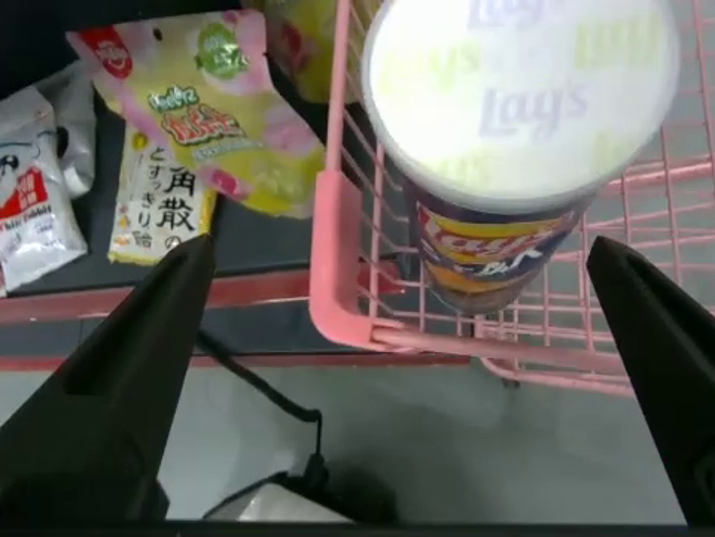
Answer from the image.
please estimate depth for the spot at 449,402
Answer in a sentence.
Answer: Along the camera's viewing axis, the spot at 449,402 is 89.5 centimeters out.
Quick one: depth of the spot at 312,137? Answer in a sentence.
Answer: The camera's distance to the spot at 312,137 comes out to 36.8 centimeters.
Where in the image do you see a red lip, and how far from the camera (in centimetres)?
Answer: I don't see any red lip in this image.
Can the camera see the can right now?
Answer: yep
